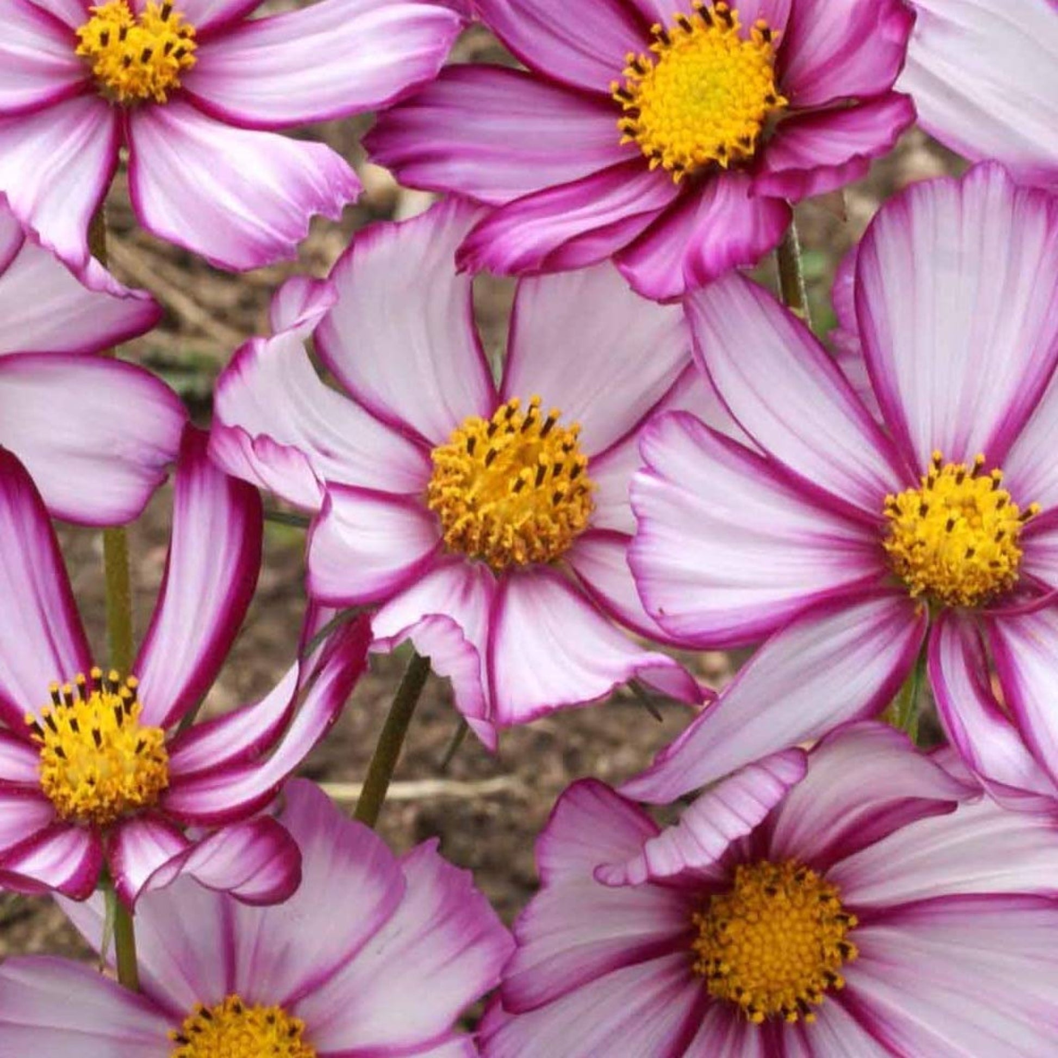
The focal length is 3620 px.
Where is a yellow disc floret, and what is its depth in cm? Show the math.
Pixel: (511, 486)
Endpoints: (450, 547), (574, 424)
Apparent span = √((574 − 450)² + (547 − 424)²) = 175 px
Real span ≈ 2.0 cm
Distance = focal length × real span ÷ apparent span = 3620 × 2.0 ÷ 175 = 41.4 cm
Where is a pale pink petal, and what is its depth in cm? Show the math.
Pixel: (794, 691)
Endpoints: (628, 795), (920, 608)
Apparent span = √((920 − 628)² + (795 − 608)²) = 347 px
Real span ≈ 3.6 cm
Distance = focal length × real span ÷ apparent span = 3620 × 3.6 ÷ 347 = 37.6 cm
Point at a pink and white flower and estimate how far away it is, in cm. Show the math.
Pixel: (469, 462)
Endpoints: (337, 263), (685, 699)
Apparent span = √((685 − 337)² + (699 − 263)²) = 558 px
Real span ≈ 6.2 cm
Distance = focal length × real span ÷ apparent span = 3620 × 6.2 ÷ 558 = 40.2 cm
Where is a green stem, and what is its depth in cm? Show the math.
Pixel: (391, 741)
Endpoints: (362, 821), (419, 656)
Apparent span = √((419 − 362)² + (821 − 656)²) = 175 px
Real span ≈ 1.9 cm
Distance = focal length × real span ÷ apparent span = 3620 × 1.9 ÷ 175 = 39.3 cm
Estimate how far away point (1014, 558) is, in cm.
39.2
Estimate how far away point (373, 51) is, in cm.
39.8
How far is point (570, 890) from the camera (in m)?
0.380
